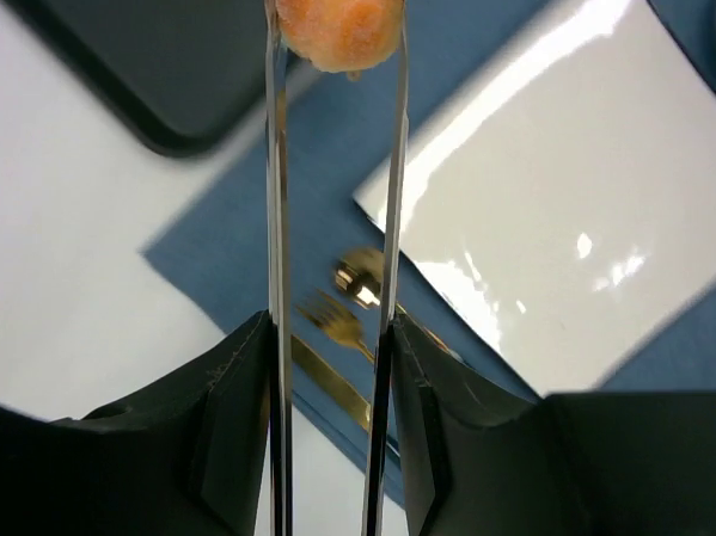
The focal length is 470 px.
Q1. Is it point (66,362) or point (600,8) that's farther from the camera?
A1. Point (66,362)

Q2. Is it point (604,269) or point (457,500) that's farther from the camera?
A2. Point (604,269)

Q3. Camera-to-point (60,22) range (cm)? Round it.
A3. About 29 centimetres

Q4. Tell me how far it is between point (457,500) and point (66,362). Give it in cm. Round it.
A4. About 36 centimetres

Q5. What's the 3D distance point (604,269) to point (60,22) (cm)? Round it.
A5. About 39 centimetres

